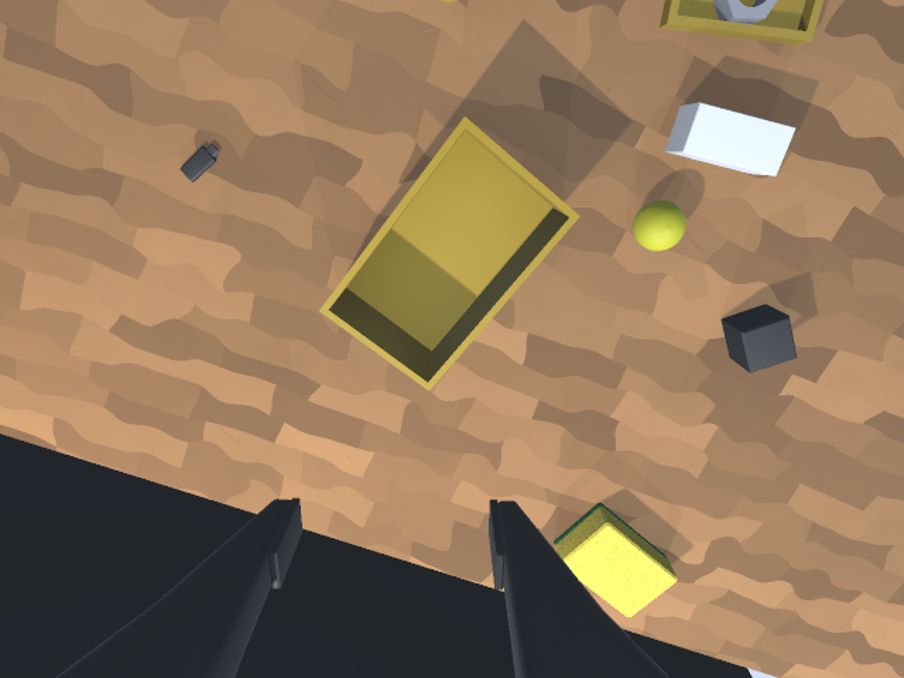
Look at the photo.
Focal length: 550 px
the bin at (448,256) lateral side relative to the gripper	Right.
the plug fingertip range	41.9 cm.
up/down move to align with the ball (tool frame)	1.7 cm up.
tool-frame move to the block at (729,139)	21.7 cm right, then 7.9 cm up, then 33.0 cm forward.
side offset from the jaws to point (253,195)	15.0 cm left.
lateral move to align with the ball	17.3 cm right.
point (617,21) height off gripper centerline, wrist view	16.2 cm up.
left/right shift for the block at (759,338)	26.6 cm right.
